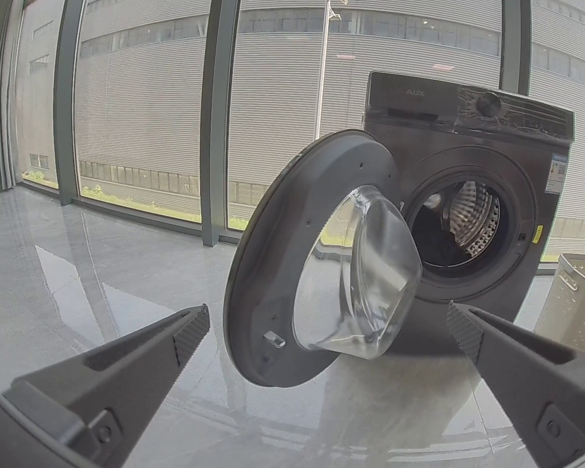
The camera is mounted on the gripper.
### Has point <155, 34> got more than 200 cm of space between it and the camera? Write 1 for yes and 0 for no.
0

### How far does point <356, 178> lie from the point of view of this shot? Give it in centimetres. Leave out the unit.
34.1

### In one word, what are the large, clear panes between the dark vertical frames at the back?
Windows

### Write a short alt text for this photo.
Gripper jaws facing an open front-loading washing machine beside tall windows.

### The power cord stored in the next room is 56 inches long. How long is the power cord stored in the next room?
56 inches

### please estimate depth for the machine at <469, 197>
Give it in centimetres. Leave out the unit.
57.6

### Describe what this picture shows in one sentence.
A dark front-loading washing machine stands with its round door open on a shiny tiled floor by tall windows, with two gripper jaws in the foreground.

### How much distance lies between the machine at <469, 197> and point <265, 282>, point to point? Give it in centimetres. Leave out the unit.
59.6

